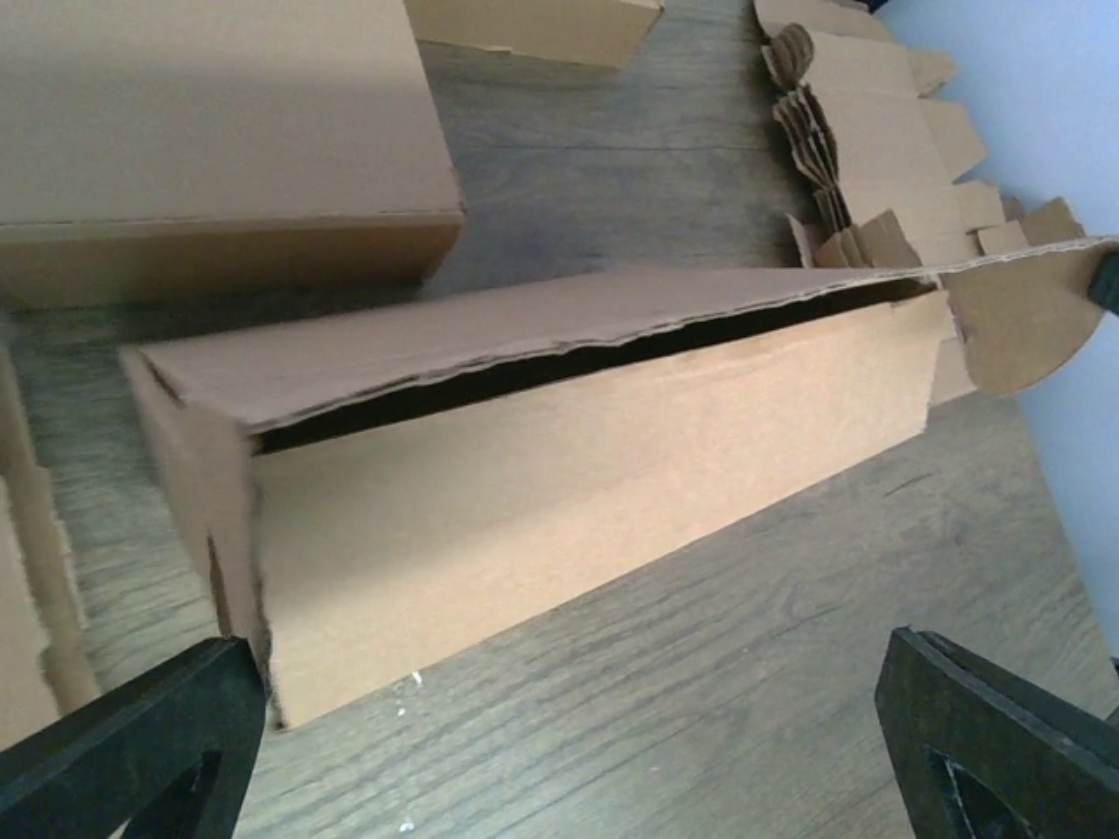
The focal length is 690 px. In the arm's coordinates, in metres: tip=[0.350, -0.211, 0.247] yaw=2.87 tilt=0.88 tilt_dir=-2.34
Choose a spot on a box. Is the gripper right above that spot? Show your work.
Box: pixel (203, 147)
Spot straight below the gripper: (298, 655)
Gap right in the picture ≈ -0.066 m
Gap up in the picture ≈ 0.187 m
Picture right, in the arm's axes = (cos(yaw), sin(yaw)) = (cos(2.87), sin(2.87)) = (-0.963, 0.268)
Picture up, in the arm's axes = (-sin(yaw), cos(yaw)) = (-0.268, -0.963)
Move = gap right × picture right + gap up × picture up = -0.066 × (-0.963, 0.268) + 0.187 × (-0.268, -0.963) = (0.013, -0.198) m
Target = tip + move = (0.350, -0.211) + (0.013, -0.198) = (0.363, -0.409) m
Length of the move = √(0.013² + (-0.198)²) = 0.198 m
Lined up (within 0.02 m)? 0.198 ≥ 0.02, so no
